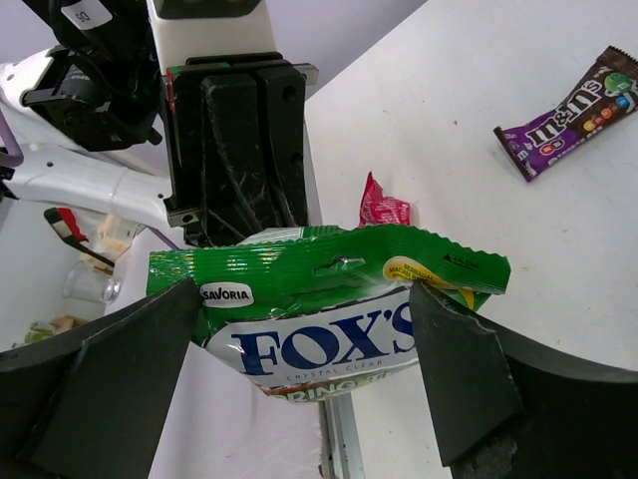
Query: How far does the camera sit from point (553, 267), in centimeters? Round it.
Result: About 32 cm.
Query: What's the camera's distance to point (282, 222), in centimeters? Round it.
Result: About 20 cm.
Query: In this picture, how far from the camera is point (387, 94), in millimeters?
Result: About 558 mm.
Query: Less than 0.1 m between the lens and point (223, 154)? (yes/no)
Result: No.
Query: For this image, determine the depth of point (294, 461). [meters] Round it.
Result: About 0.41 m.
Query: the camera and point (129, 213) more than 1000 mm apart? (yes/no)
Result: No.
